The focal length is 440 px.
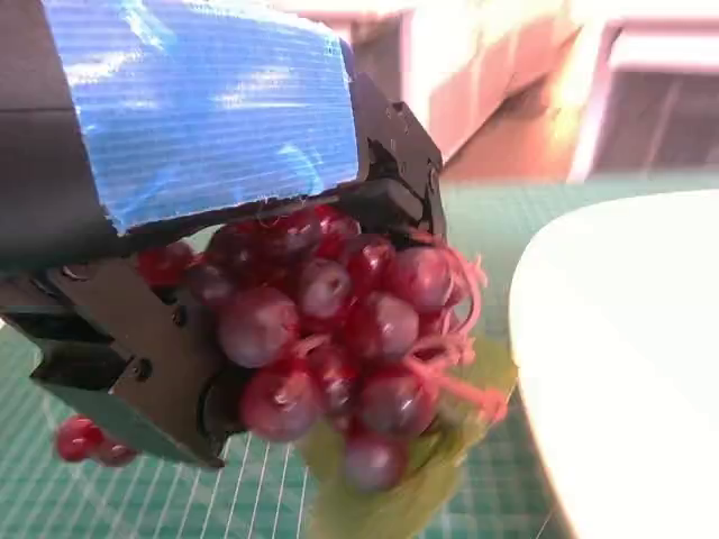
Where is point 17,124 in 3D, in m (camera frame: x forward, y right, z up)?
(0.048, -0.037, 0.016)

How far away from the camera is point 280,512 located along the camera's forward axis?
0.586 feet

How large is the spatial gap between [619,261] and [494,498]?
15.0 cm

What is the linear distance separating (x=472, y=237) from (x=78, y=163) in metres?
0.316

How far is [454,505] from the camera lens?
0.178 metres

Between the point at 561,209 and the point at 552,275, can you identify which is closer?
the point at 552,275

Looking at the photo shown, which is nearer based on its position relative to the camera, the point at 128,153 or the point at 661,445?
the point at 128,153

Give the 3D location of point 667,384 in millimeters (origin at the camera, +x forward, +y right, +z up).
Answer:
(211, 150, -54)

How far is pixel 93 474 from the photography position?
0.650 feet

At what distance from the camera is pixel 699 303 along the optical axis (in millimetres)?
249

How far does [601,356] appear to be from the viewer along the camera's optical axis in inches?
8.81

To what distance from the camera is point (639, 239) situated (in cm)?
24.4

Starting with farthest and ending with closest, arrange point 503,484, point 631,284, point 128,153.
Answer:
point 631,284
point 503,484
point 128,153

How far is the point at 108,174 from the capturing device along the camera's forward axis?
0.052m

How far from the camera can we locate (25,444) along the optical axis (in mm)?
214

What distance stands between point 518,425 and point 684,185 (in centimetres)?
31.3

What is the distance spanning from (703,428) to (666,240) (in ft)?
0.340
